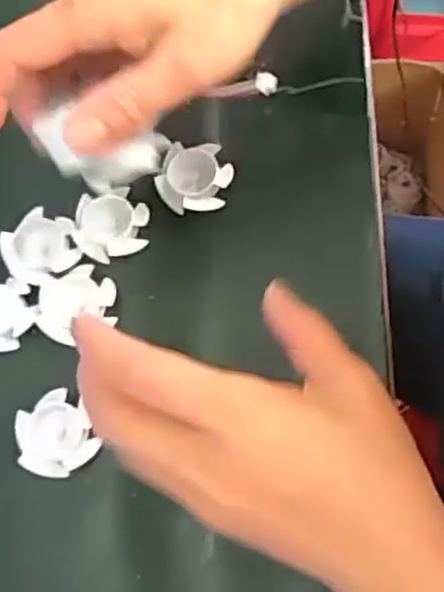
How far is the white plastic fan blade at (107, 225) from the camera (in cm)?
37.5
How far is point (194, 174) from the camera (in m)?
0.373
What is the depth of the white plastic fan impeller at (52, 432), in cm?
34.4
